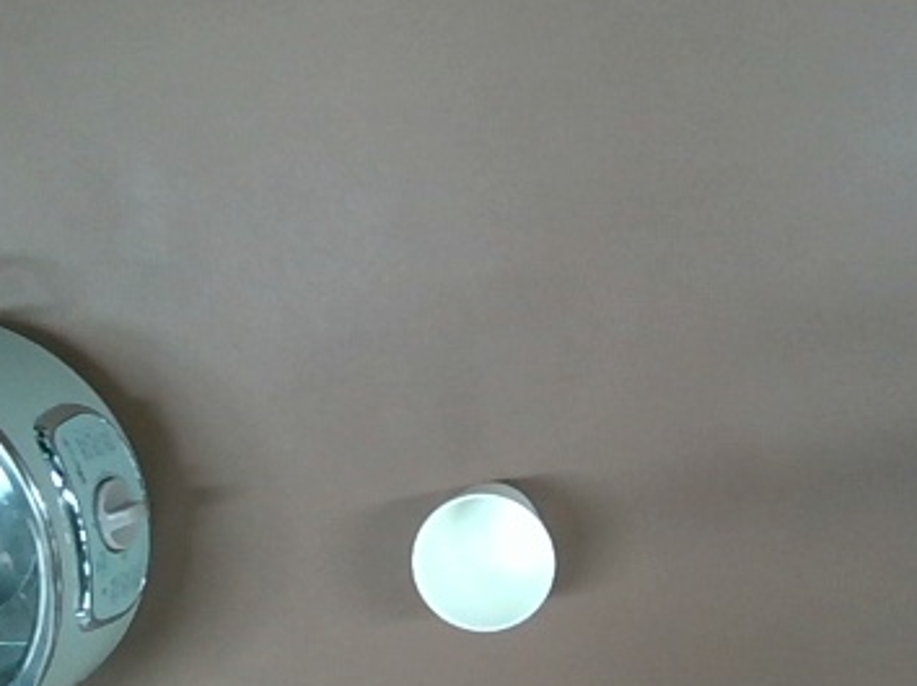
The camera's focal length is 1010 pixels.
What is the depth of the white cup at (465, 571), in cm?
54.4
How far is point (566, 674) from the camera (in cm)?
64.0
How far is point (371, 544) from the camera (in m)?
0.631
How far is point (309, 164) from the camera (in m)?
0.589
